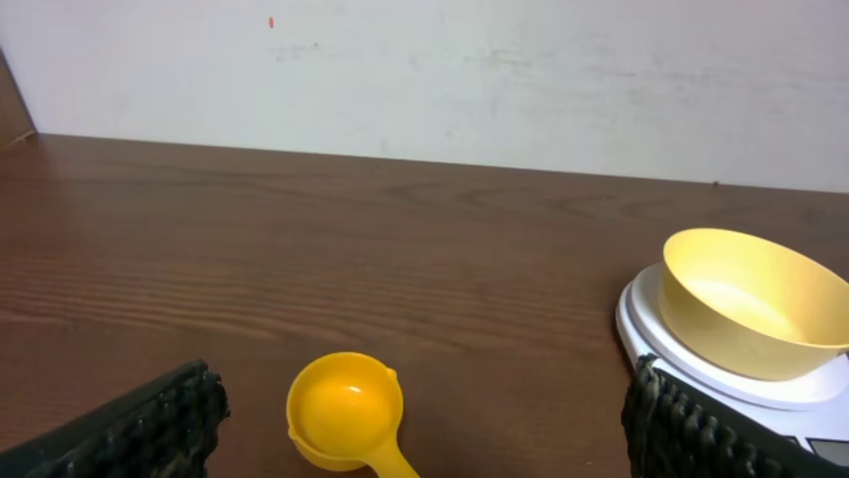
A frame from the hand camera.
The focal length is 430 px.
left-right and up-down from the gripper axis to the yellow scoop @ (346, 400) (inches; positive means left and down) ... (2.0, 5.2)
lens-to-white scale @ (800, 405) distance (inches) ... 10.4
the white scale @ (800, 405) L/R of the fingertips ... right
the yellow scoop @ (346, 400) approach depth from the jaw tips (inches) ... 4.9
